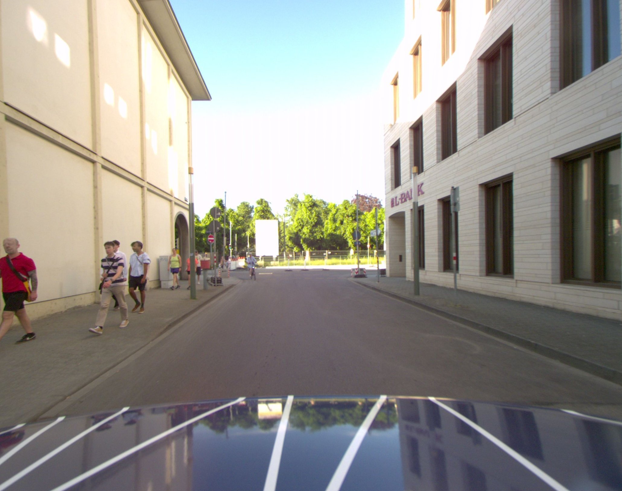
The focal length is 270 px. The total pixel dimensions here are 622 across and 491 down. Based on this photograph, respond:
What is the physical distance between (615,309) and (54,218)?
12.1 meters

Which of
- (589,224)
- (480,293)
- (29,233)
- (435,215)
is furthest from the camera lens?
(435,215)

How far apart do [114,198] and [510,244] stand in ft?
40.6

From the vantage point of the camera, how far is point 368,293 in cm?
1240

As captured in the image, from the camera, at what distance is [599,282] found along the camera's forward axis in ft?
20.7

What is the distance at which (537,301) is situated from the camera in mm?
7333

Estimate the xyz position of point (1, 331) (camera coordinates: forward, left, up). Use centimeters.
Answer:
(389, 488, -136)

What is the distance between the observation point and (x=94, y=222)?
739cm

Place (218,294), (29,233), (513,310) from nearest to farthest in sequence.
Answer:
(29,233), (513,310), (218,294)

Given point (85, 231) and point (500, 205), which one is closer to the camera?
point (85, 231)

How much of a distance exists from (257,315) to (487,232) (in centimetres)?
780

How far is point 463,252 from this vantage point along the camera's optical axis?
10.2 metres

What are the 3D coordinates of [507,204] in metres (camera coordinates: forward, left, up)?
(8.72, -5.78, 1.18)

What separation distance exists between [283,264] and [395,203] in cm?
2187

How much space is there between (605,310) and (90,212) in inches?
487

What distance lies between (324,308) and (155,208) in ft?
27.5

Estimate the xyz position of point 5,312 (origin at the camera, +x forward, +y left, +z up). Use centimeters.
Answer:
(395, 487, -106)

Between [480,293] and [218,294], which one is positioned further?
[218,294]

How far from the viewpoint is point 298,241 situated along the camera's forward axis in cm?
4912

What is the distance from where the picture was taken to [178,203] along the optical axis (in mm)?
13756

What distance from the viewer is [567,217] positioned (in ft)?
22.9

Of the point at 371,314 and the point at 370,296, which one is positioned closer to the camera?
the point at 371,314

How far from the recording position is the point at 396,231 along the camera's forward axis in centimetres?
1708
